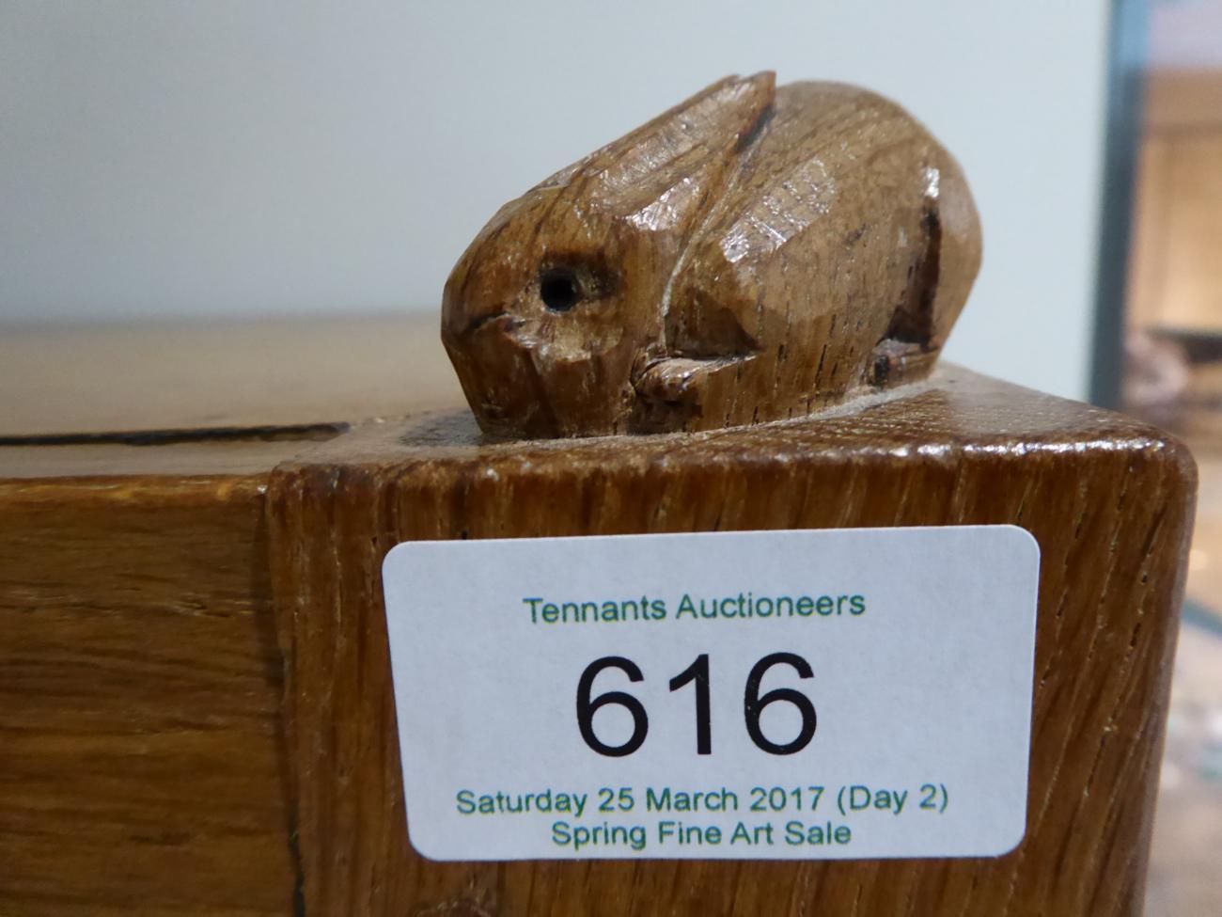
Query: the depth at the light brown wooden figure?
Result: Estimated at 0.074 m.
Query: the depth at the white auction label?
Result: Estimated at 0.073 m.
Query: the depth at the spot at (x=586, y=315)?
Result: Estimated at 0.074 m.
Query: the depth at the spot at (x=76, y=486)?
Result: Estimated at 0.074 m.
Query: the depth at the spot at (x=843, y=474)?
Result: Estimated at 0.069 m.
